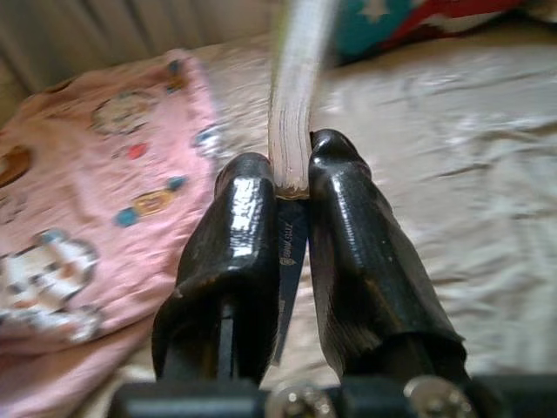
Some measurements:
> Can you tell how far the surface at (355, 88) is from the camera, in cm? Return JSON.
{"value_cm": 86.7}
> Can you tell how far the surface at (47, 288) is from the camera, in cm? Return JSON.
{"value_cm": 53.6}
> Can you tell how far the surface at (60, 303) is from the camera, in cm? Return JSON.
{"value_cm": 51.0}
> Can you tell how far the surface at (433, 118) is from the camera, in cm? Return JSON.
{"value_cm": 73.2}
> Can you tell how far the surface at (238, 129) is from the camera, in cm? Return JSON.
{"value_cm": 82.6}
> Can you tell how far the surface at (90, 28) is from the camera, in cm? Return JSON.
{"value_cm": 115.4}
